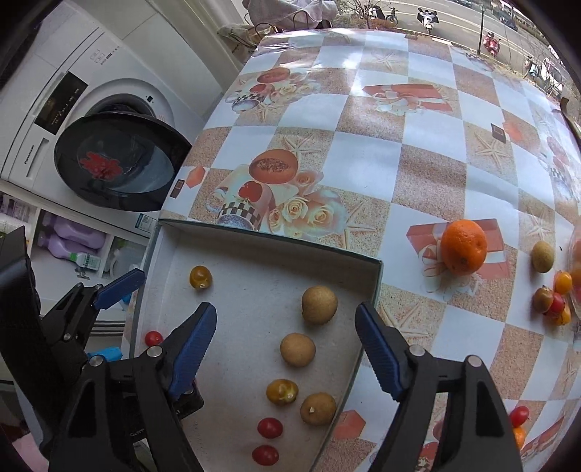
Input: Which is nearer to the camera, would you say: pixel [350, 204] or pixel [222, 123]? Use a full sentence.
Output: In the depth comparison of pixel [350, 204] and pixel [222, 123], the closer one is pixel [350, 204].
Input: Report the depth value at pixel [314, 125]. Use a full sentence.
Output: From where the picture was taken, pixel [314, 125] is about 20.5 cm away.
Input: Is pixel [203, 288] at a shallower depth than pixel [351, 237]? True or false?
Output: false
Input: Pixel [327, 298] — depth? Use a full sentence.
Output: Pixel [327, 298] is at a depth of 14.3 cm.
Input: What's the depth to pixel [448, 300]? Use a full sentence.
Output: The depth of pixel [448, 300] is 13.1 cm.
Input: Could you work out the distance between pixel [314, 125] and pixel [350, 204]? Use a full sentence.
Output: The actual distance between pixel [314, 125] and pixel [350, 204] is close to 9.9 cm.
